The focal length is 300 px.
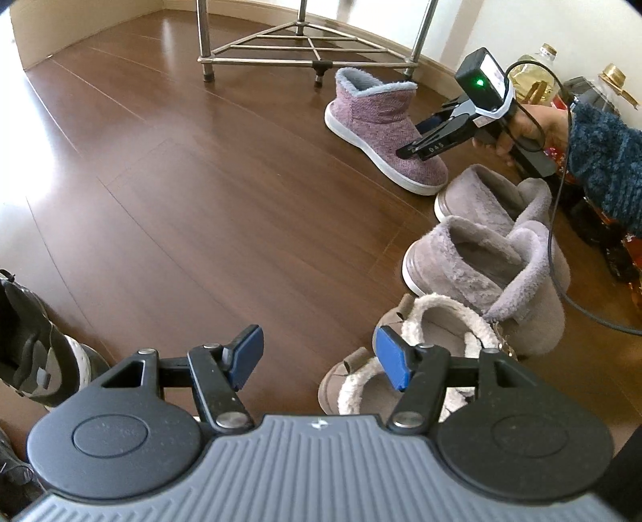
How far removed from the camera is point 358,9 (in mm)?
580

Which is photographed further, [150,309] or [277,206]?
[277,206]

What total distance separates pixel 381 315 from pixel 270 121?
381 mm

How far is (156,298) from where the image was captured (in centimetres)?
32.3

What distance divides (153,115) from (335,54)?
450 millimetres

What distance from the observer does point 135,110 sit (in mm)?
481

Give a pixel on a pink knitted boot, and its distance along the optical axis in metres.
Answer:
(385,121), 0.395 metres

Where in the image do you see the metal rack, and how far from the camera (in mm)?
(305,52), 604 mm

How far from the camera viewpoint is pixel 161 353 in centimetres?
29.6

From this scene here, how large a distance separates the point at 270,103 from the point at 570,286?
0.682 m

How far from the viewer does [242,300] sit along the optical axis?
340 mm

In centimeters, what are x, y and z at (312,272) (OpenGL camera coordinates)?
(-1.1, -1.3, -36.8)

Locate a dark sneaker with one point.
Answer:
(32, 345)

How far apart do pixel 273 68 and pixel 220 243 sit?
478 mm

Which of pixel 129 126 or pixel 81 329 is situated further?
pixel 129 126

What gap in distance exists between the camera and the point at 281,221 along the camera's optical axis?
1.296 feet

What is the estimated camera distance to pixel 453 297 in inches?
12.35

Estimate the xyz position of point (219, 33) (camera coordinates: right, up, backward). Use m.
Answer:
(-0.316, 0.708, -0.689)

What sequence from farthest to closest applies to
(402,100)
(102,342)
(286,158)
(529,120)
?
(286,158) → (402,100) → (102,342) → (529,120)

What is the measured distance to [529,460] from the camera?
0.127ft
